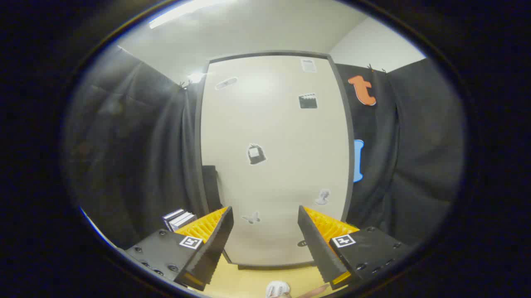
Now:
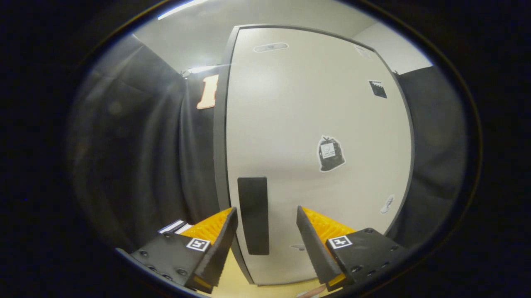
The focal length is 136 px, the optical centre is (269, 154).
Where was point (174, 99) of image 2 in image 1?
[175, 107]
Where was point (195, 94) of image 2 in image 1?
[194, 102]
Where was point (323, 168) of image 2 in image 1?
[252, 162]
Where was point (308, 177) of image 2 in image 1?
[243, 168]
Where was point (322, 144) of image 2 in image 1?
[250, 148]
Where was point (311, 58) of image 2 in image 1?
[250, 89]
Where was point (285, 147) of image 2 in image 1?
[229, 150]
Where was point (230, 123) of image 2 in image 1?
[202, 138]
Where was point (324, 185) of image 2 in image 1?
[253, 173]
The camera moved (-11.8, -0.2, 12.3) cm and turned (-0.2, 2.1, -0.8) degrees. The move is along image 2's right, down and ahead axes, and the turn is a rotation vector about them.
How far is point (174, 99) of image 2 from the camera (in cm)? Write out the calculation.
Match in image 1: (175, 107)
Lens distortion: too large to triangulate
Depth by eye ~ 67.8 cm
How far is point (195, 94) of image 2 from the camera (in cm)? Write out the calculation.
Match in image 1: (194, 102)
Lens distortion: too large to triangulate
Depth by eye ~ 76.4 cm
